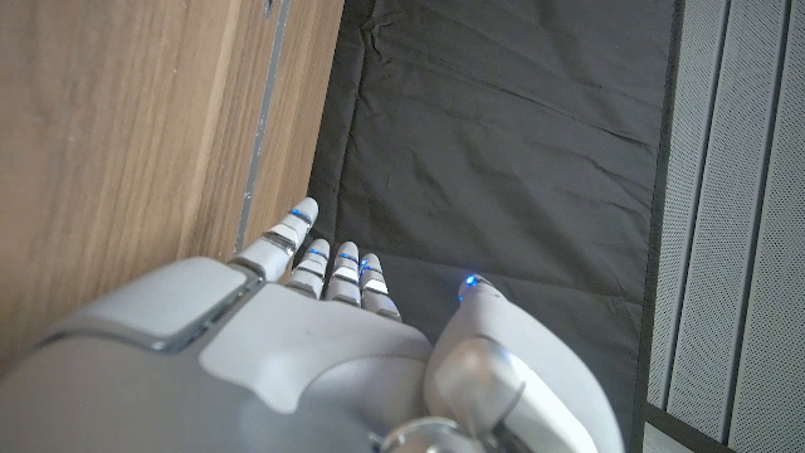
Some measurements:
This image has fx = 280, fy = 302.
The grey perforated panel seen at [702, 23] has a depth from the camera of 114.5 centimetres.
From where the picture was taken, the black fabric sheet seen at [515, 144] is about 61.7 centimetres away.
